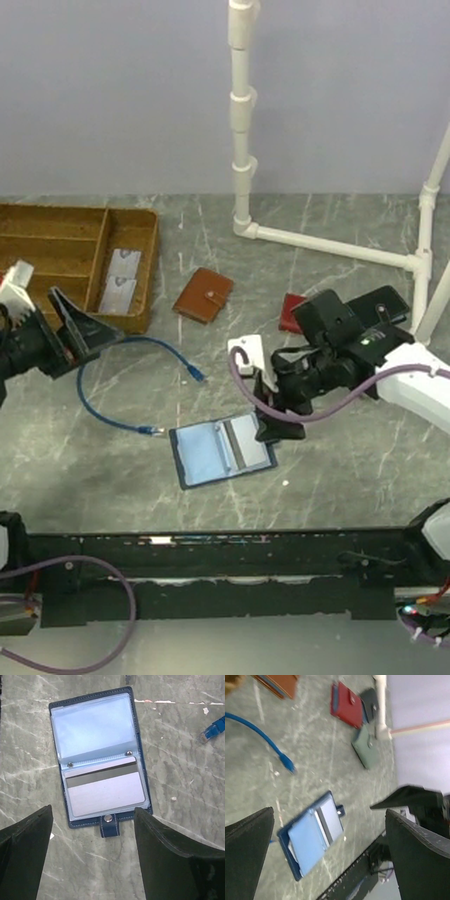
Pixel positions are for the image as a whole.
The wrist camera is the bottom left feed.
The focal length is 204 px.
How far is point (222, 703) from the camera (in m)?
0.24
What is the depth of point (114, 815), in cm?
23.7
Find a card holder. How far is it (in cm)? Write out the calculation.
Position in the image: (99, 754)
Edges: (89, 694), (113, 836)
Apparent span = sqrt((113 - 89)^2 + (836 - 694)^2) = 144 px
Actual span ≈ 17.2 cm
Distance from the camera = focal length * actual span / apparent span = 204 * 17.2 / 144 = 24.4 cm
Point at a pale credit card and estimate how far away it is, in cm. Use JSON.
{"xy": [103, 787], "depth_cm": 23.9}
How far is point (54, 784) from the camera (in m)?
0.26
